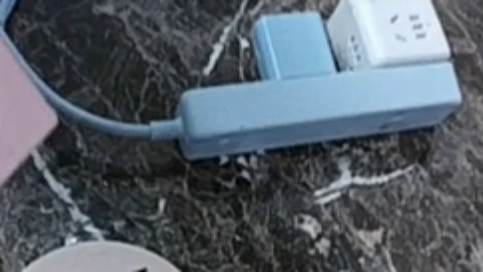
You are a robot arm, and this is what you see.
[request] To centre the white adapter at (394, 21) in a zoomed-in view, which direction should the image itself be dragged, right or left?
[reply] left
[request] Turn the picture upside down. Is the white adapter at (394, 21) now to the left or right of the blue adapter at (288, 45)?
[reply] left
